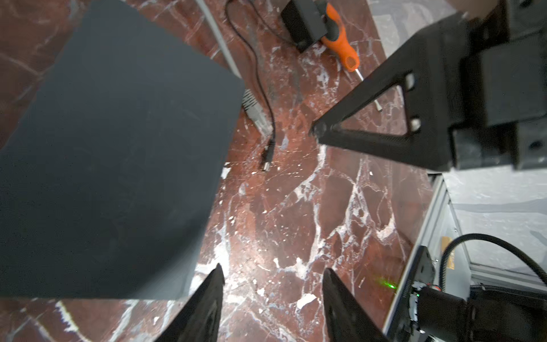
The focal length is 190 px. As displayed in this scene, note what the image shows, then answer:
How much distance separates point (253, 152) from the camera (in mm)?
192

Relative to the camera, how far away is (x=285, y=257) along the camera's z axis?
20.0 cm

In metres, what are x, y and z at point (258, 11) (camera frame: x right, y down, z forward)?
(-0.015, -0.165, 0.213)

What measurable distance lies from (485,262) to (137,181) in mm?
822

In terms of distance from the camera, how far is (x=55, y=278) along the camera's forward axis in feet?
0.305

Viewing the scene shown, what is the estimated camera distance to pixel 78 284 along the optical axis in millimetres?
97

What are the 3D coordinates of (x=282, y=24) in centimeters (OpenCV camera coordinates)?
(1.2, -16.5, 23.1)

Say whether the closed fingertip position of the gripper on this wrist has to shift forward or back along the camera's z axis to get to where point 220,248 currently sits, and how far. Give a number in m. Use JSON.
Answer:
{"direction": "forward", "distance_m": 0.070}

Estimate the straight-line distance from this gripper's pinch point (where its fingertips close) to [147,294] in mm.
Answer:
76

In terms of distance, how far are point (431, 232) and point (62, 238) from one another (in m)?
0.559

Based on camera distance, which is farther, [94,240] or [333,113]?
[333,113]

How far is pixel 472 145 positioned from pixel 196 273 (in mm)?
187

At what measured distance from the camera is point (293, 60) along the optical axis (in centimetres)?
23.6

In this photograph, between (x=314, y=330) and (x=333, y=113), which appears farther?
(x=314, y=330)

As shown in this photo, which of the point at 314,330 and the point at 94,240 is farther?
the point at 314,330

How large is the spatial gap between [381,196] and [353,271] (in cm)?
12.7

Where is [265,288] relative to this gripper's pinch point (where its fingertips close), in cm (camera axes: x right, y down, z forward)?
(-0.5, 5.5, 9.0)

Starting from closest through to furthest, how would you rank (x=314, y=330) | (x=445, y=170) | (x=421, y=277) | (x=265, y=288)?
(x=445, y=170) < (x=265, y=288) < (x=314, y=330) < (x=421, y=277)

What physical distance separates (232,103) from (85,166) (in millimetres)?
100

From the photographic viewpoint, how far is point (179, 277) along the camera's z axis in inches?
4.80

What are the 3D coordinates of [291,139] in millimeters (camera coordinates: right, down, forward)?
(22, -33, 221)

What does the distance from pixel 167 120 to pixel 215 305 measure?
107 mm

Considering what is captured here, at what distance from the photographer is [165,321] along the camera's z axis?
0.137 metres

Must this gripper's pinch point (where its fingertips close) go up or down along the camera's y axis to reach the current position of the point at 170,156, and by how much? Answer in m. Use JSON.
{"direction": "up", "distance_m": 0.060}

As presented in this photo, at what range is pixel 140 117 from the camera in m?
0.120

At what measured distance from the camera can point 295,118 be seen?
0.748 feet

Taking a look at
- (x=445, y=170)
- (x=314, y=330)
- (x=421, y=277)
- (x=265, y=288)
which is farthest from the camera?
(x=421, y=277)
